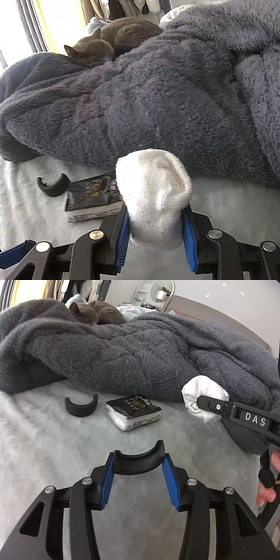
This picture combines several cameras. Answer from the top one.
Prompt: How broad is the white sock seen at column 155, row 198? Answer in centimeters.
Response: 3.8 cm

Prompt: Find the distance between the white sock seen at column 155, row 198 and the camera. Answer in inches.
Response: 3.7 in

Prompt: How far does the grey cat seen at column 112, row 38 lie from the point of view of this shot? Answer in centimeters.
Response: 39.7 cm

